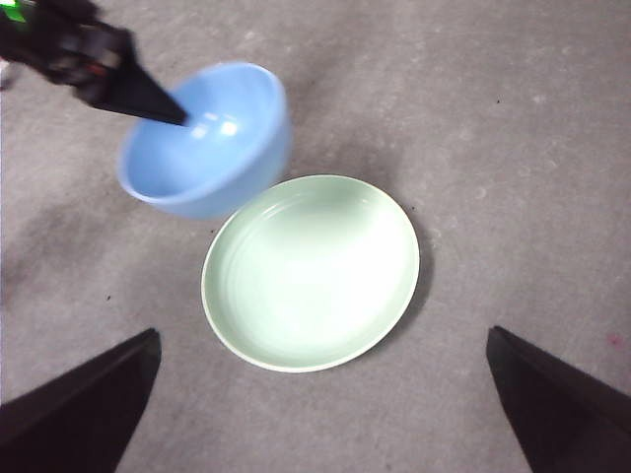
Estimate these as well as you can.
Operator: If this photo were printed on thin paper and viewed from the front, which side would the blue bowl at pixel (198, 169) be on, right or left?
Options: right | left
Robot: left
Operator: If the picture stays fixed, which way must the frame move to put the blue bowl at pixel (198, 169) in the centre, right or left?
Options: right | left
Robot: left
